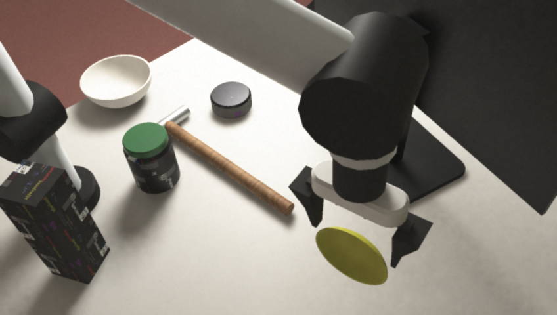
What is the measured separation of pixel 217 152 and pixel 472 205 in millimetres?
457

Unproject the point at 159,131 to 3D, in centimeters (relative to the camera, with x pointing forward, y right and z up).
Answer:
(82.1, -20.0, 4.4)

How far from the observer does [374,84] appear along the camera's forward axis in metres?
0.351

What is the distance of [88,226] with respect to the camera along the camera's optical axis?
72.3 cm

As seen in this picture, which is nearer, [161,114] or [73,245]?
[73,245]

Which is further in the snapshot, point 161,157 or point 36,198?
point 161,157

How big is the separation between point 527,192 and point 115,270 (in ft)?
2.022

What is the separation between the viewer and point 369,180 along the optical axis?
0.459m

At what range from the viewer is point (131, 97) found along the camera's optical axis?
0.981 metres

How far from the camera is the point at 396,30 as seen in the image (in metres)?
0.393

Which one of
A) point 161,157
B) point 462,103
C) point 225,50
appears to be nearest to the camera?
point 225,50

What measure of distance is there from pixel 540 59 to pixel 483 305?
364 mm

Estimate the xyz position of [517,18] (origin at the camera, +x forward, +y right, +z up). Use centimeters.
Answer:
(55.3, 27.2, 15.8)

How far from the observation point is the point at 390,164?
88.3cm

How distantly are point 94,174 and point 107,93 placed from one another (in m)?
0.227

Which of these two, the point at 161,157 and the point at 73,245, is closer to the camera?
the point at 73,245

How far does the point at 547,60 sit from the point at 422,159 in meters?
0.366

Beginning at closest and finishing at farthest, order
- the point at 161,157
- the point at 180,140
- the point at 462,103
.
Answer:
the point at 462,103 < the point at 161,157 < the point at 180,140

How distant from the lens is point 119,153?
0.941 metres

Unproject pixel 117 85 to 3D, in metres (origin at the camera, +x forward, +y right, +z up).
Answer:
(1.073, -0.355, 0.158)

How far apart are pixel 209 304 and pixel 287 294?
0.382ft

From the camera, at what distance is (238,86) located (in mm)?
1008

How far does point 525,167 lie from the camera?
2.076 feet
